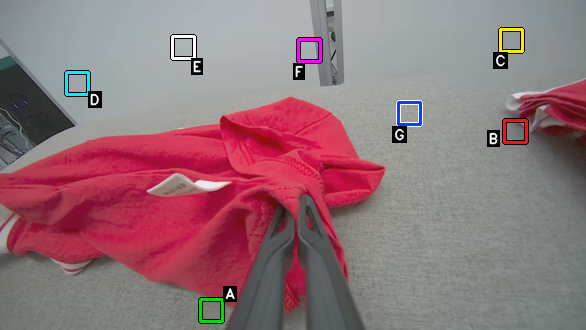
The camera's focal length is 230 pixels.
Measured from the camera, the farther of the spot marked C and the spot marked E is the spot marked E.
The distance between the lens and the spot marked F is 0.579 m.
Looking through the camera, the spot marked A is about 0.140 m away.
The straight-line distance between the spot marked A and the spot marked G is 0.257 m.
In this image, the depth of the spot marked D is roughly 0.745 m.
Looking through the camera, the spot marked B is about 0.194 m away.
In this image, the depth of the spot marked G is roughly 0.243 m.
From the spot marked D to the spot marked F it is 0.802 m.
